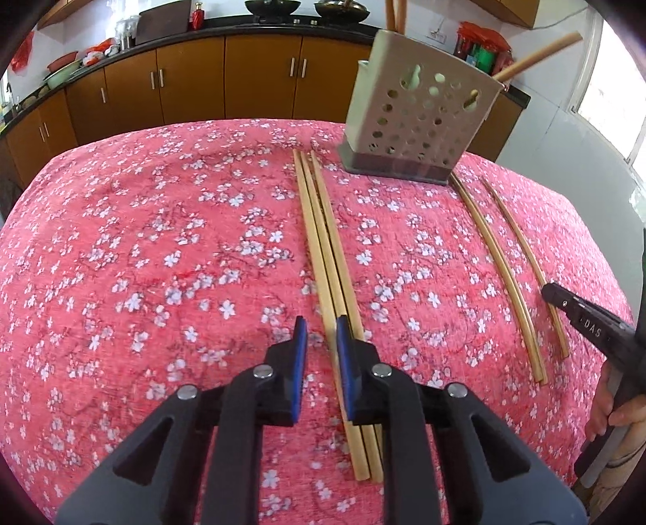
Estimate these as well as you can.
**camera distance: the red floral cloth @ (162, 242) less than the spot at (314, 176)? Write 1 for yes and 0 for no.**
1

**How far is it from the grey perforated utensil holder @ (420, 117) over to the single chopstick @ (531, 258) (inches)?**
7.9 in

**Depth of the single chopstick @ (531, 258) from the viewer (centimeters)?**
21.1 cm

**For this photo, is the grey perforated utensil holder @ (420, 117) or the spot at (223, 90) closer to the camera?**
The grey perforated utensil holder @ (420, 117)

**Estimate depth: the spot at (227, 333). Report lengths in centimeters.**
12.4 cm

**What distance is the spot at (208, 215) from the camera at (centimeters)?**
16.9 cm

